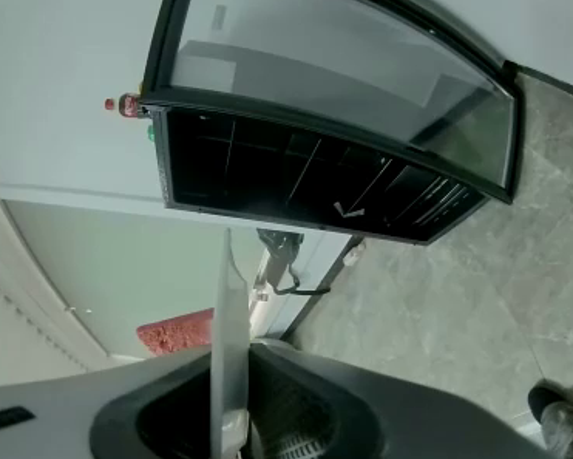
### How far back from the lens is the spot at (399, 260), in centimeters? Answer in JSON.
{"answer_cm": 122.4}

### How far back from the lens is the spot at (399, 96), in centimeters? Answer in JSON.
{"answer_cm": 54.2}

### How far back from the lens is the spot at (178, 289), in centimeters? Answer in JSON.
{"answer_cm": 183.4}

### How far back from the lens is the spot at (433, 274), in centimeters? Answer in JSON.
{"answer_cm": 100.4}

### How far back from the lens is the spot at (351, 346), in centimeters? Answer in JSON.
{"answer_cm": 145.9}

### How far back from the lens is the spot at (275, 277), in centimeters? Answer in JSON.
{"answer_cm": 174.6}

